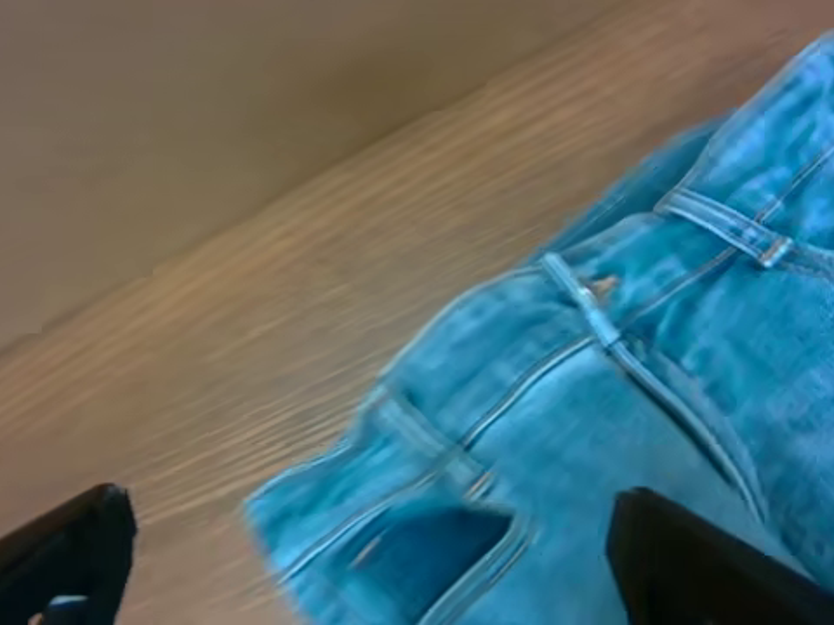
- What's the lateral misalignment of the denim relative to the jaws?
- right: 4.4 inches
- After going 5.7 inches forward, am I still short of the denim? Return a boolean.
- false
